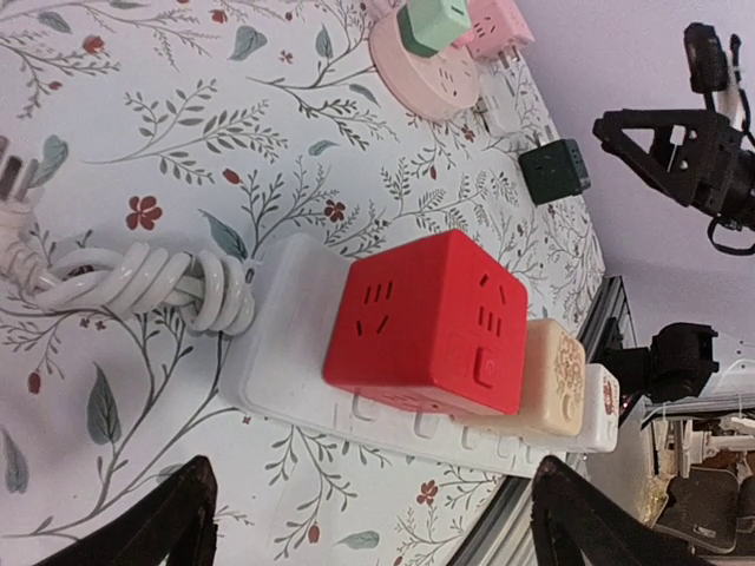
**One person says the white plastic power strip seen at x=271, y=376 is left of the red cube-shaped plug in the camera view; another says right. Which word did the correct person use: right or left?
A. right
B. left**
B

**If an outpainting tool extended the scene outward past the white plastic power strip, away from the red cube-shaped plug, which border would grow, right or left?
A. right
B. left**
B

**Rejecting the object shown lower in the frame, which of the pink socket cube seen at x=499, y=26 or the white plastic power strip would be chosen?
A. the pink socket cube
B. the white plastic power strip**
A

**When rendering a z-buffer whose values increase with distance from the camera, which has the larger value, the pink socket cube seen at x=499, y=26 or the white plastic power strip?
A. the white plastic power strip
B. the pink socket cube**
B

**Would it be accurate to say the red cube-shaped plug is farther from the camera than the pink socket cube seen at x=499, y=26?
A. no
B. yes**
A

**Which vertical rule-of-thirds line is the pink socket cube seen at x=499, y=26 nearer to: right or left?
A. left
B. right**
B

